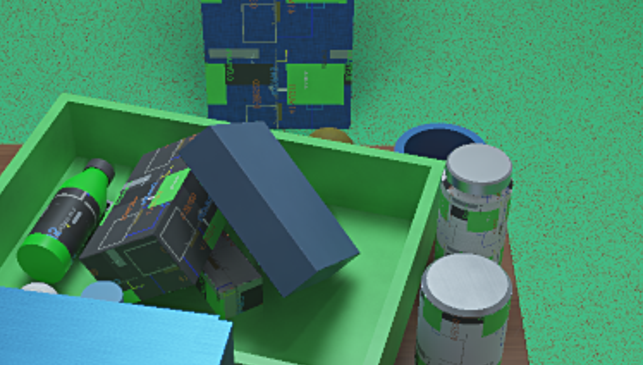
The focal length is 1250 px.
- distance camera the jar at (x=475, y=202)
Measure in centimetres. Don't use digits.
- One hundred eight centimetres
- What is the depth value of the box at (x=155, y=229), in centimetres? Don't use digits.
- One hundred seven centimetres
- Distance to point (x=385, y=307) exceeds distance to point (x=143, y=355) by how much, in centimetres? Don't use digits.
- Thirty-nine centimetres
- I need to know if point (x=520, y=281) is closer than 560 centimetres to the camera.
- Yes
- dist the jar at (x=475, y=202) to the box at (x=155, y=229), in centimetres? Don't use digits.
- Twenty-eight centimetres
